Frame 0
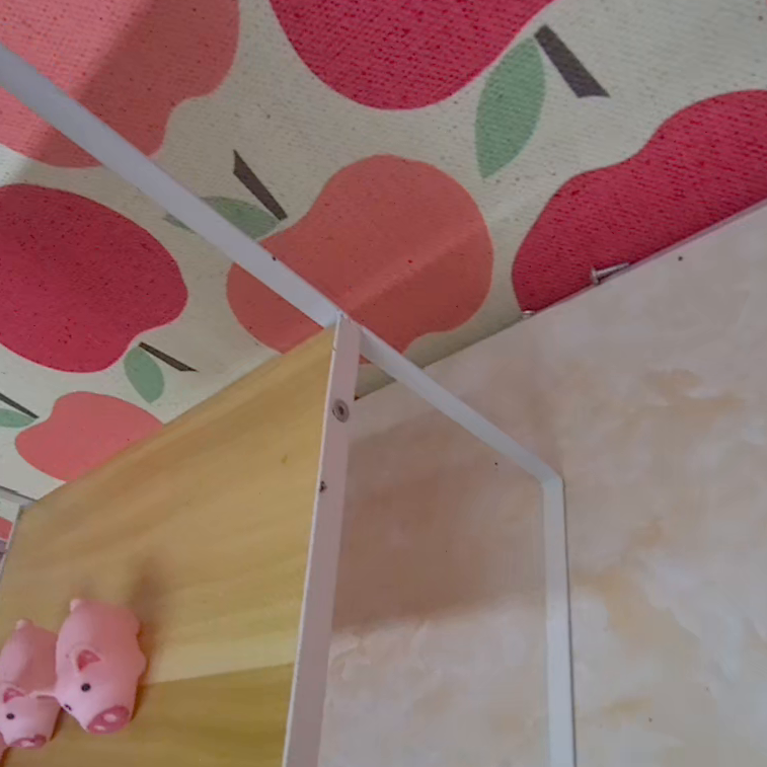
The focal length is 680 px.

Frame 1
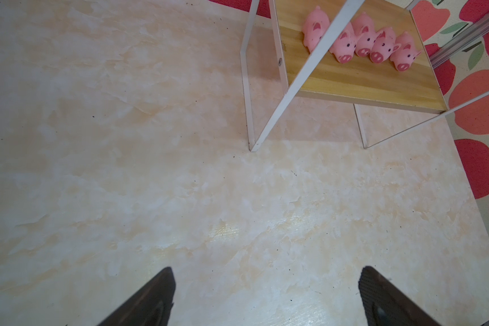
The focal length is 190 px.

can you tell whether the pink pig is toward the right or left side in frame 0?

left

